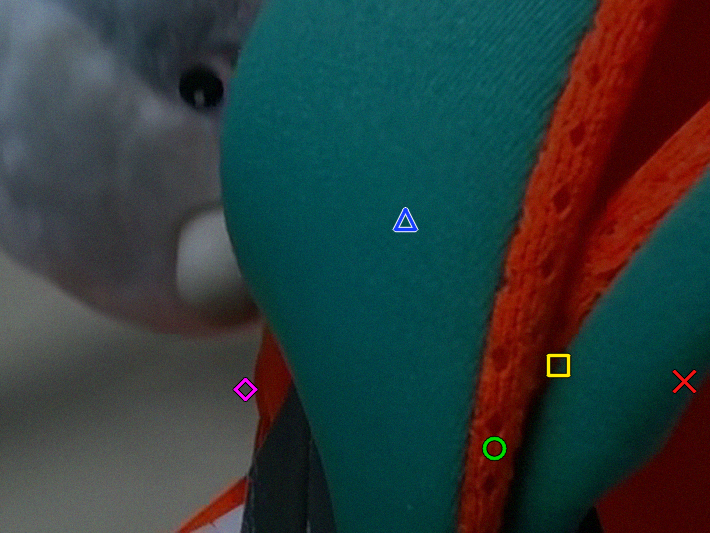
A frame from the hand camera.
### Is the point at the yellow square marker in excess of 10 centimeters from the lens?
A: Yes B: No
B

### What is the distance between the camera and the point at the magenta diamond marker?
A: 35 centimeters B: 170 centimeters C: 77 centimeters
A

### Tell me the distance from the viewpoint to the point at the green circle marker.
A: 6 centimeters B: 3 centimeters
A

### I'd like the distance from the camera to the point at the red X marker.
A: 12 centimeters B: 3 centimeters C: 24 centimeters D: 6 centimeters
D

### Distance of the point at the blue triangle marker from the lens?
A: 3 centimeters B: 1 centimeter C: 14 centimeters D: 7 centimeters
D

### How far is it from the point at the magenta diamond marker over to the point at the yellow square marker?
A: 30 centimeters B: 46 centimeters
A

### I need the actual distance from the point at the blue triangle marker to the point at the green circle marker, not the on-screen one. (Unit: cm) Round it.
2 centimeters

